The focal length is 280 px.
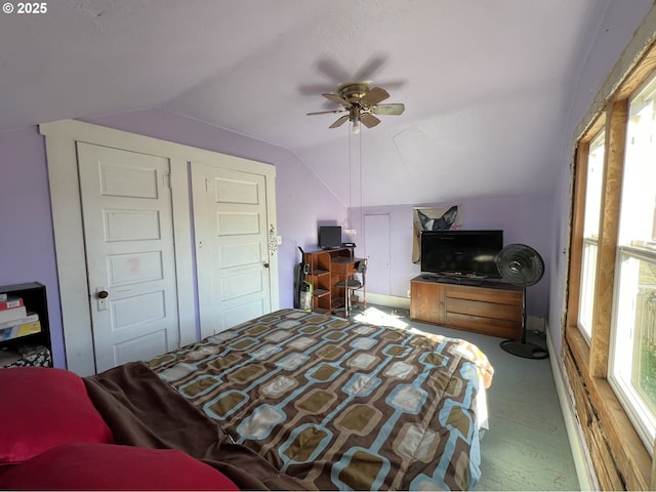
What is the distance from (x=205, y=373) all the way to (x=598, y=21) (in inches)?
109

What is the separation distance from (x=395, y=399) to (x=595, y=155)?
2.08 meters

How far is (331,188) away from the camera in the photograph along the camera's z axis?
4418 millimetres

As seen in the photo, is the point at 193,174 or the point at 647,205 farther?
the point at 193,174

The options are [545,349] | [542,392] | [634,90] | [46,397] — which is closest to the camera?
[46,397]

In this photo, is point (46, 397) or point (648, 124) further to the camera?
point (648, 124)

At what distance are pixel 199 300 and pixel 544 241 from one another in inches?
164

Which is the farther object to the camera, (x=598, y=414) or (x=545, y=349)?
(x=545, y=349)

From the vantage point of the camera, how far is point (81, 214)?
203 cm

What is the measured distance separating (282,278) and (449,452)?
2948 millimetres

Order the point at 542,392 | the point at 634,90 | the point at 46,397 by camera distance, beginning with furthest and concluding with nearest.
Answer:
the point at 542,392 > the point at 634,90 > the point at 46,397

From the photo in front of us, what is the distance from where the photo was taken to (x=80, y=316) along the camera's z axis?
204 cm

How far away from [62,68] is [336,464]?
1.95 meters

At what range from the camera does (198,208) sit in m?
2.73

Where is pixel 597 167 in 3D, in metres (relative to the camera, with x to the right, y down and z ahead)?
(1.83, -0.53, 1.89)

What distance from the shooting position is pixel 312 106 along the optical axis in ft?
8.03

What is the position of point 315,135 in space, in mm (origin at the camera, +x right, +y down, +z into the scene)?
(-148, -1275, 3219)

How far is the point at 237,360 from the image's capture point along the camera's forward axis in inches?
64.1

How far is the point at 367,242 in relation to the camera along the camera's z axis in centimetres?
488

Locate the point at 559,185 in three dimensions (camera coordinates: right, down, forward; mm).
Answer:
(2410, -636, 2900)

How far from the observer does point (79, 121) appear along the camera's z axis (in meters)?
1.98

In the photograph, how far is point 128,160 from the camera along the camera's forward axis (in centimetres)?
225

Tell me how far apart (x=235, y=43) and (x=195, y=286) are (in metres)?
2.11
